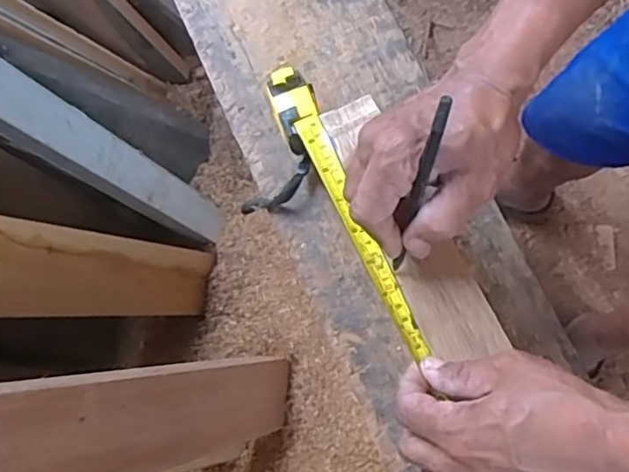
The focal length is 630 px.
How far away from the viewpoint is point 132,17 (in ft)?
3.319

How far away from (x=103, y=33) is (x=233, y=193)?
333 mm

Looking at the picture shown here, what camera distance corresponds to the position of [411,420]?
1.309ft

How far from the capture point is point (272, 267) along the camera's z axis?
1041 mm

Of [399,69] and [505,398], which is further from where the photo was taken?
[399,69]

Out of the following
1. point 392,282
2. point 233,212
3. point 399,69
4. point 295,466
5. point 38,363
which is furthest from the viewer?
point 233,212

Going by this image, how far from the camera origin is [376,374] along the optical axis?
21.17 inches

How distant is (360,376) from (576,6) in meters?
0.321

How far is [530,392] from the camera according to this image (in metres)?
0.365

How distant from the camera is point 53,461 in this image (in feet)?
1.759

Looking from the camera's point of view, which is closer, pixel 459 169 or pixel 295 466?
pixel 459 169

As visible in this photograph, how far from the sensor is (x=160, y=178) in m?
0.959

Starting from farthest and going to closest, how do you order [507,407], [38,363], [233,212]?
[233,212] > [38,363] > [507,407]

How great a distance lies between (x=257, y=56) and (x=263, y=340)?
0.507 meters

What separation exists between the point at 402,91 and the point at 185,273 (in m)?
0.527

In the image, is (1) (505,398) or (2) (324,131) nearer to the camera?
(1) (505,398)

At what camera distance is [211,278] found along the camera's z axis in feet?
3.463

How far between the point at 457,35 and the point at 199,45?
2.522 ft

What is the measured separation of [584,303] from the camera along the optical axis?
115.9 centimetres

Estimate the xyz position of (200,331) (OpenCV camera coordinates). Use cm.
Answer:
(-18.5, 15.5, 102.2)

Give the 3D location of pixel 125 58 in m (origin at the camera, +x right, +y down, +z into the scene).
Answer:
(-0.312, -0.292, 1.034)

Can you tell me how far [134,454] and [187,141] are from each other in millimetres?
608

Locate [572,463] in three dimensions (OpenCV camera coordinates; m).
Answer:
(0.142, 0.125, 0.354)
